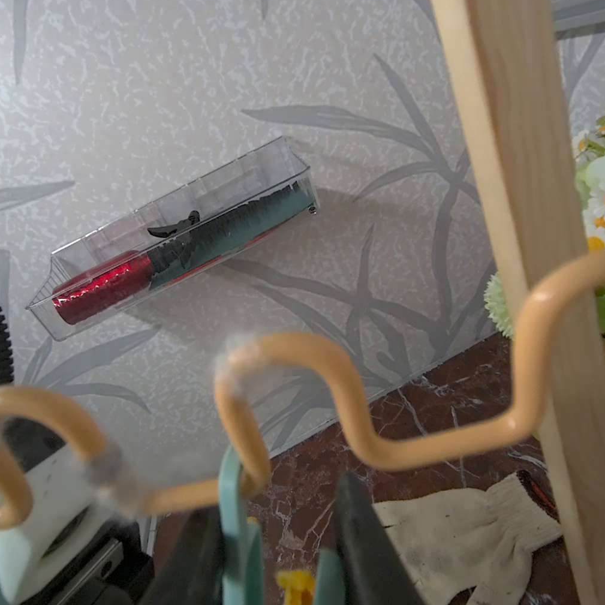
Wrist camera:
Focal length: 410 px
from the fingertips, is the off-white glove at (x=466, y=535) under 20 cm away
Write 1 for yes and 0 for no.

0

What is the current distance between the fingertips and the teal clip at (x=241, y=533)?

0.019 m.

